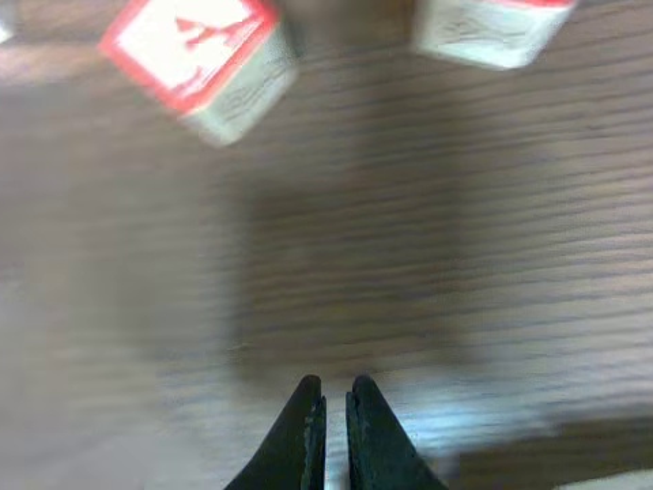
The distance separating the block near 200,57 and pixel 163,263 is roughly 6.0 cm.
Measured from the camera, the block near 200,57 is 10.1 cm away.
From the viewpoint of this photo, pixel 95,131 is 13.5 cm away.
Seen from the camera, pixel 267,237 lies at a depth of 12.9 cm.
